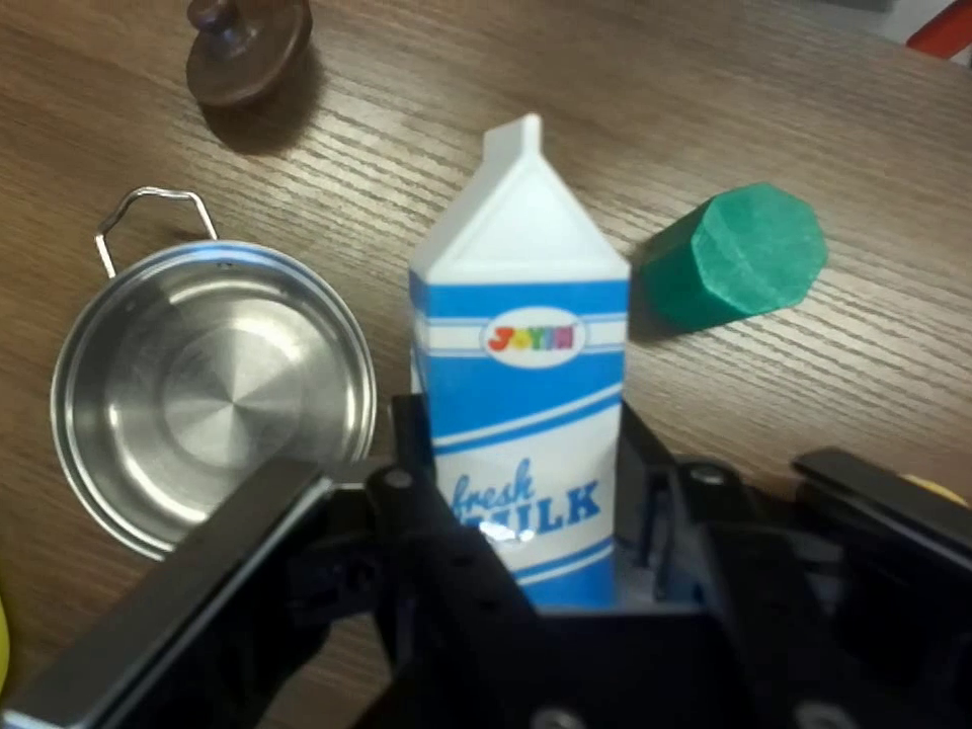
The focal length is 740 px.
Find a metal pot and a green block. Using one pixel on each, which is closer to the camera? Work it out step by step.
Metal pot: pixel (214, 371), depth ≈ 25.6 cm
Green block: pixel (740, 254), depth ≈ 22.0 cm
Compare the depths: 22.0 < 25.6
Closer to the camera: green block
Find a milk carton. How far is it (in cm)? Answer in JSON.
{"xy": [519, 274], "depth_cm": 14.7}
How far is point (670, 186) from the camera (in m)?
0.264
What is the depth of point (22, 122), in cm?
27.0
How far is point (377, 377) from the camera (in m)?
0.261
